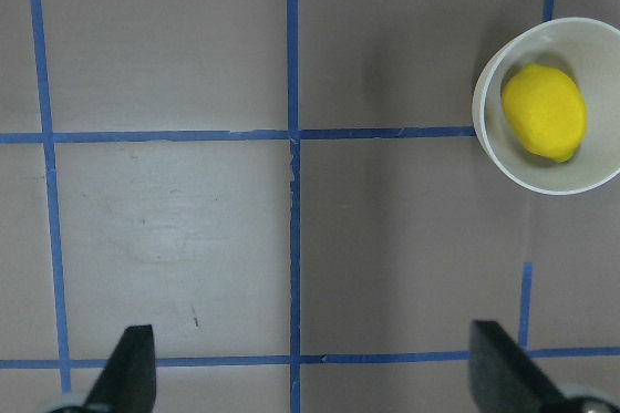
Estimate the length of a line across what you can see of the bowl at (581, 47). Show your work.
Real size ≈ 14.5 cm
Edge pixels: (546, 22), (546, 193)
Size in the image = 193 - 22 = 171 px
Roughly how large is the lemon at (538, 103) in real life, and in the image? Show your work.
Real size ≈ 8.2 cm
Edge pixels: (512, 77), (578, 144)
Size in the image = √((578 - 512)² + (144 - 77)²) = 94 px
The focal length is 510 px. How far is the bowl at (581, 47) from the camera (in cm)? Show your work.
Distance from the camera = focal length · real size / size in the image = 510 · 14.5 / 171 = 43.2 cm
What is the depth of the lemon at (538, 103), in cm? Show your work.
Distance from the camera = focal length · real size / size in the image = 510 · 8.2 / 94 = 44.5 cm
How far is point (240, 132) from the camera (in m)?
0.500
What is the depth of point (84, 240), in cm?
51.5
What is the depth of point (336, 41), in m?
0.488
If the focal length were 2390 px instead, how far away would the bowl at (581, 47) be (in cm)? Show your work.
Distance from the camera = focal length · real size / size in the image = 2390 · 14.5 / 171 = 202.7 cm
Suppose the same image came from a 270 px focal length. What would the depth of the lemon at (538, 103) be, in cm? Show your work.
Distance from the camera = focal length · real size / size in the image = 270 · 8.2 / 94 = 23.6 cm
